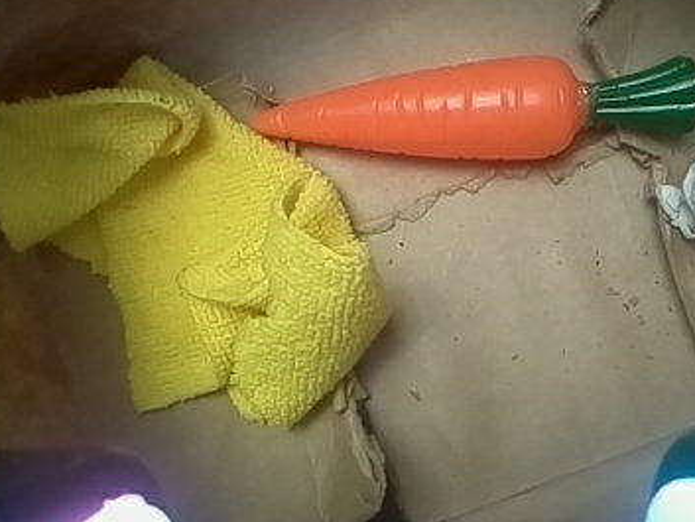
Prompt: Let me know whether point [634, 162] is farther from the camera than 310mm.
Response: No

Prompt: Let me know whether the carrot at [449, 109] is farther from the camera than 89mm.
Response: Yes

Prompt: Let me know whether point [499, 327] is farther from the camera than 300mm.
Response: No

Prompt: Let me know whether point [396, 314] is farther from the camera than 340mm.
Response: No

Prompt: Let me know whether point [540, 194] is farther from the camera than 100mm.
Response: Yes

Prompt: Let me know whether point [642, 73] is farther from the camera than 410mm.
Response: No

